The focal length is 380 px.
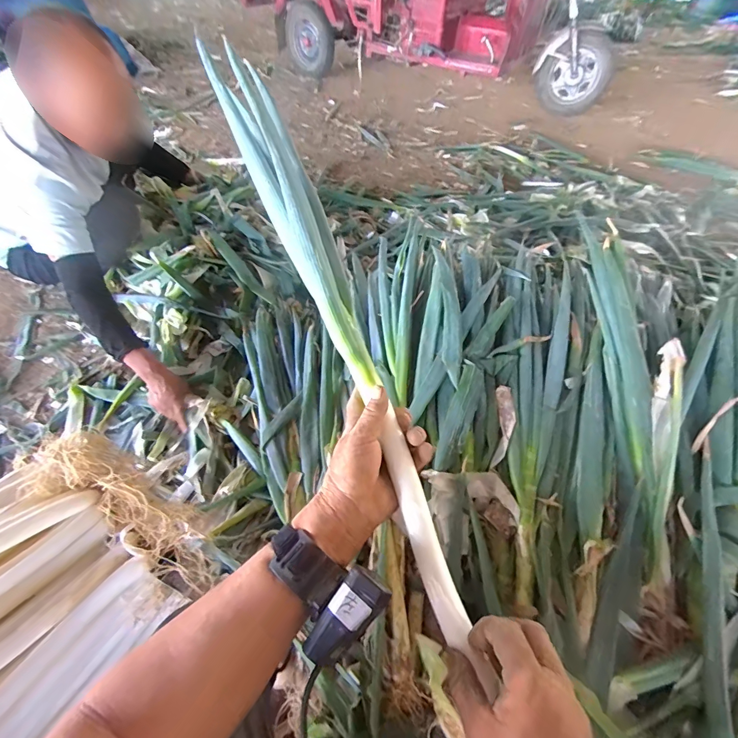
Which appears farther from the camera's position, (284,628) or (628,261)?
(628,261)

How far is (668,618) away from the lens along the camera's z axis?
62.5cm

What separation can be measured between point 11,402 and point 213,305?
1.908 ft

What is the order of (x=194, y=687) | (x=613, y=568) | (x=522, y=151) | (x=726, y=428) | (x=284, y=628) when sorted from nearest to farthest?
(x=194, y=687)
(x=284, y=628)
(x=613, y=568)
(x=726, y=428)
(x=522, y=151)

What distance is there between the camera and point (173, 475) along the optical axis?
0.881 metres

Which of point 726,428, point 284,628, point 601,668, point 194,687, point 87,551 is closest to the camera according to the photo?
point 194,687

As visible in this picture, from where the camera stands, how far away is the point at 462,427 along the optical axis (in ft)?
2.328

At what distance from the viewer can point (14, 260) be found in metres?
1.048

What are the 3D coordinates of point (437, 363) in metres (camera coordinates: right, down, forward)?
(0.138, -0.011, 0.773)

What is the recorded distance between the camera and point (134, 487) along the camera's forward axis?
46.6 cm

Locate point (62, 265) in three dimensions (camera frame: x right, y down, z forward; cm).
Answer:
(-72.7, -24.5, 90.5)

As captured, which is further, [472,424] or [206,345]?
[206,345]

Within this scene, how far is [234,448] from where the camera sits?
0.953m

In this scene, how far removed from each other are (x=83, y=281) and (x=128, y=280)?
0.598 feet

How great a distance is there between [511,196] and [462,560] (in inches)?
65.36

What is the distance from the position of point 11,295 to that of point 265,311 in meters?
1.022

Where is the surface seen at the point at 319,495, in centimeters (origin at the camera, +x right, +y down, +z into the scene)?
(-4.2, 10.7, 32.2)

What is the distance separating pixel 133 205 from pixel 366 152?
1531 mm

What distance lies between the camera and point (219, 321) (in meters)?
1.215

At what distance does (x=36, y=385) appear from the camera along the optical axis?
106.3 cm

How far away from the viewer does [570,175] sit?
6.635 ft

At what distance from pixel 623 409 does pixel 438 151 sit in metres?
1.985

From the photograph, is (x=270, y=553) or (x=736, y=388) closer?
(x=270, y=553)
